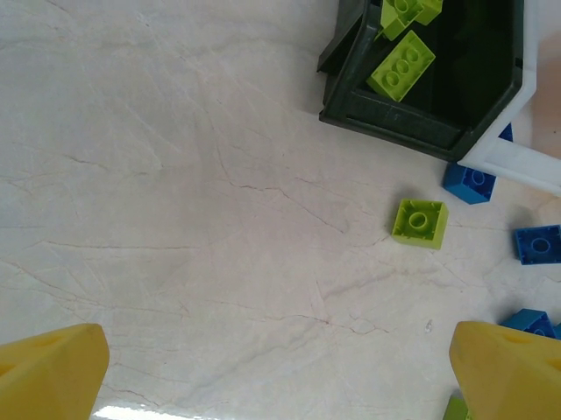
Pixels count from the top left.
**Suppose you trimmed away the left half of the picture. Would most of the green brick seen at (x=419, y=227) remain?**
Yes.

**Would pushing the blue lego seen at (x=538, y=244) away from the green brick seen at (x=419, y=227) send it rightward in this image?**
Yes.

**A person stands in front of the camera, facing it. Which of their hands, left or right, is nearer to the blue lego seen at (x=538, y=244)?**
Left.

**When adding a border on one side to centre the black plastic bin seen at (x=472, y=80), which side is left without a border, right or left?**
Left.

